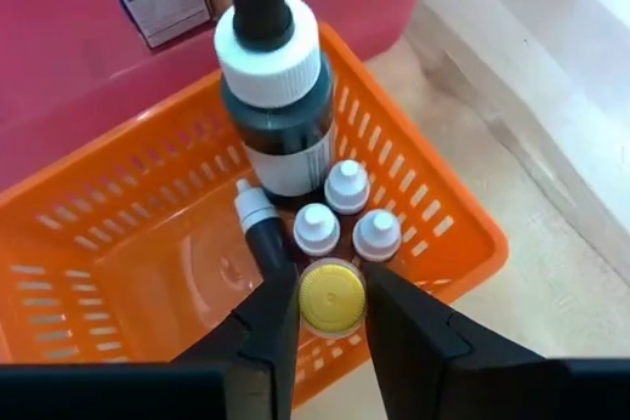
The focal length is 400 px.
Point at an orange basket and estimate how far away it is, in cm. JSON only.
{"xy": [425, 208], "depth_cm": 14.2}
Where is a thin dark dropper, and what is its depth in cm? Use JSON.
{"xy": [261, 225], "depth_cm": 16.6}
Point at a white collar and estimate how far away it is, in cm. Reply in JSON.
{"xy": [274, 75], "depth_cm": 9.8}
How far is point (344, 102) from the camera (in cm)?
15.6
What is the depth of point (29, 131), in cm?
21.5
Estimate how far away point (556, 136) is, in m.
0.189
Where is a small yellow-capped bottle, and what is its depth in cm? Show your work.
Location: (331, 298)
Endpoints: (332, 259), (332, 338)
Apparent size = 338 - 259 = 79 px
Actual size: about 1.9 cm
Distance = focal length * actual size / apparent size = 400 * 1.9 / 79 = 9.6 cm
